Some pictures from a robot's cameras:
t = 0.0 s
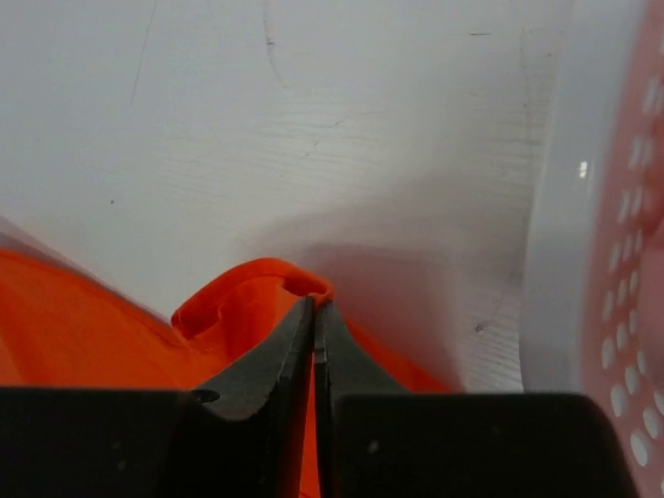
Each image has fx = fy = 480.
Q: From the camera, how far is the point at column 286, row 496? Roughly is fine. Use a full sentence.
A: The photo places the point at column 286, row 496 at a depth of 67 millimeters.
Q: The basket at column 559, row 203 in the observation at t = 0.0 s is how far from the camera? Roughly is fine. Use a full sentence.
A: The basket at column 559, row 203 in the observation at t = 0.0 s appears at a camera distance of 91 millimeters.
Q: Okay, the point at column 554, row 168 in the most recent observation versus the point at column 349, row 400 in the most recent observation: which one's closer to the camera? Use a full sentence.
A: Of the point at column 554, row 168 in the most recent observation and the point at column 349, row 400 in the most recent observation, the camera is closer to the point at column 349, row 400 in the most recent observation.
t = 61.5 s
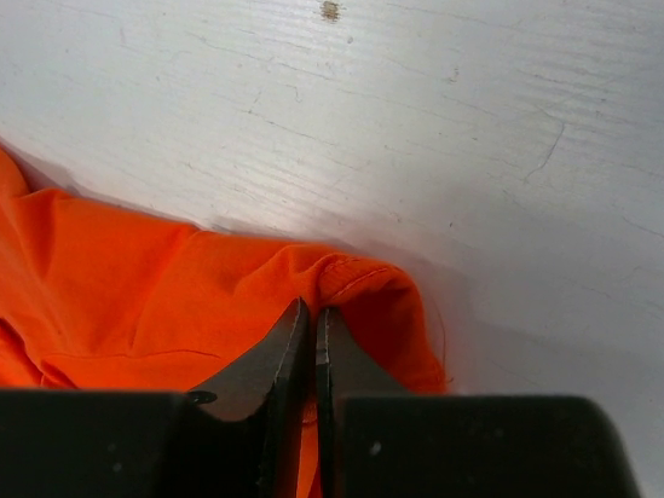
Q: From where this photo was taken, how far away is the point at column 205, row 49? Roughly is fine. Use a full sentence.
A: The point at column 205, row 49 has a depth from the camera of 173 millimeters.
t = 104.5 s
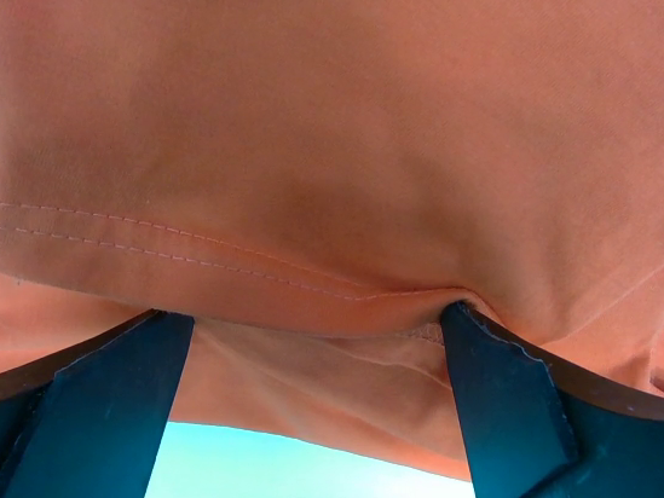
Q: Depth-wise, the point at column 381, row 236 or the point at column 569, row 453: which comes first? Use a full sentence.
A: Of the point at column 381, row 236 and the point at column 569, row 453, the shallower in depth is the point at column 569, row 453.
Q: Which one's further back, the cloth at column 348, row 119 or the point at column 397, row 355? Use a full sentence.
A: Of the cloth at column 348, row 119 and the point at column 397, row 355, the one farther from the camera is the point at column 397, row 355.
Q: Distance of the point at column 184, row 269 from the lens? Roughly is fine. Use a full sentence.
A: Judging by eye, the point at column 184, row 269 is 122 millimeters from the camera.
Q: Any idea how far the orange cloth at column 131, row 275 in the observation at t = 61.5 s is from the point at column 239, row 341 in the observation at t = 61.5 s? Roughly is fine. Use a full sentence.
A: Between the orange cloth at column 131, row 275 in the observation at t = 61.5 s and the point at column 239, row 341 in the observation at t = 61.5 s, the distance is 68 millimeters.
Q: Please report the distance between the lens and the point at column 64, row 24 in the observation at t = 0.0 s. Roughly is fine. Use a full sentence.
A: The point at column 64, row 24 in the observation at t = 0.0 s lies at roughly 334 millimeters from the camera.
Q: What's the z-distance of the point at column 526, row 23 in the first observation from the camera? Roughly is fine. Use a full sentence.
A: Along the camera's viewing axis, the point at column 526, row 23 in the first observation is 168 millimeters out.
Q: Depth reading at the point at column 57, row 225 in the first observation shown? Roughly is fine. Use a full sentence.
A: The point at column 57, row 225 in the first observation shown appears at a camera distance of 387 millimeters.
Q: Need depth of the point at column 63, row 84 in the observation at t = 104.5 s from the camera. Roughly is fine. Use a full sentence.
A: The point at column 63, row 84 in the observation at t = 104.5 s lies at roughly 107 millimeters from the camera.
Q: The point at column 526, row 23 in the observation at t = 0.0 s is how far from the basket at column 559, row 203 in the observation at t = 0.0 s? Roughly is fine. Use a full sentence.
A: Between the basket at column 559, row 203 in the observation at t = 0.0 s and the point at column 526, row 23 in the observation at t = 0.0 s, the distance is 108 millimeters.
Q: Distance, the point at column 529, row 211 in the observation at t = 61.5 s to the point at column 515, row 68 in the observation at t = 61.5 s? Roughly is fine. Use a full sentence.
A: A string stretched from the point at column 529, row 211 in the observation at t = 61.5 s to the point at column 515, row 68 in the observation at t = 61.5 s would measure 36 millimeters.
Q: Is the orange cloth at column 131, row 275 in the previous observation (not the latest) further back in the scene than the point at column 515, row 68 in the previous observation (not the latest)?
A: yes
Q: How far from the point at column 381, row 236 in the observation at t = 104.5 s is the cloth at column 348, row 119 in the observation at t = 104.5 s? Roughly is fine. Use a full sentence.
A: Going straight from the cloth at column 348, row 119 in the observation at t = 104.5 s to the point at column 381, row 236 in the observation at t = 104.5 s covers 32 millimeters.
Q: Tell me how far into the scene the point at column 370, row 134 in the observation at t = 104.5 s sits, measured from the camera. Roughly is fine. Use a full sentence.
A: The range from the camera to the point at column 370, row 134 in the observation at t = 104.5 s is 118 millimeters.
